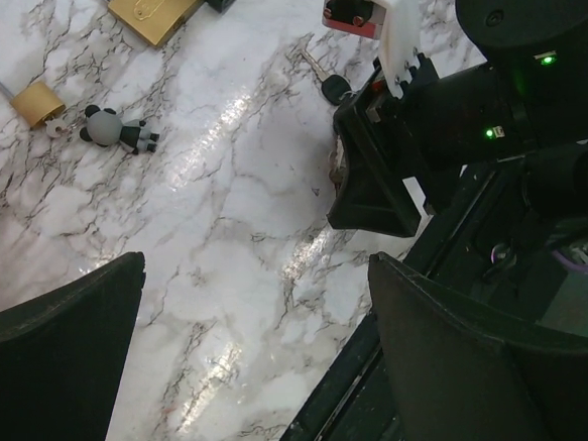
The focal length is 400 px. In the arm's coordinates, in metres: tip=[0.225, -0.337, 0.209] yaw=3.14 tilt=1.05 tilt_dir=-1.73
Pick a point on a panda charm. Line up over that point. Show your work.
Panda charm: at (113, 131)
Where the gripper would land: (206, 267)
Gap right in the picture ≈ -0.077 m
Gap up in the picture ≈ 0.105 m
Picture right, in the arm's axes = (cos(yaw), sin(yaw)) = (cos(3.14), sin(3.14)) = (-1.000, 0.002)
Picture up, in the arm's axes = (-sin(yaw), cos(yaw)) = (-0.002, -1.000)
Move = gap right × picture right + gap up × picture up = -0.077 × (-1.000, 0.002) + 0.105 × (-0.002, -1.000) = (0.077, -0.105) m
Target = tip + move = (0.225, -0.337) + (0.077, -0.105) = (0.302, -0.442) m
Length of the move = √(0.077² + (-0.105)²) = 0.130 m
Lined up already (within 0.02 m)? 0.130 ≥ 0.02, so no
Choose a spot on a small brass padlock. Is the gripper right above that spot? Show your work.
Small brass padlock: at (35, 101)
Where the gripper would land: (206, 267)
Gap right in the picture ≈ -0.135 m
Gap up in the picture ≈ 0.126 m
Picture right, in the arm's axes = (cos(yaw), sin(yaw)) = (cos(3.14), sin(3.14)) = (-1.000, 0.002)
Picture up, in the arm's axes = (-sin(yaw), cos(yaw)) = (-0.002, -1.000)
Move = gap right × picture right + gap up × picture up = -0.135 × (-1.000, 0.002) + 0.126 × (-0.002, -1.000) = (0.135, -0.126) m
Target = tip + move = (0.225, -0.337) + (0.135, -0.126) = (0.360, -0.463) m
Length of the move = √(0.135² + (-0.126)²) = 0.185 m
Lined up (within 0.02 m)? 0.185 ≥ 0.02, so no
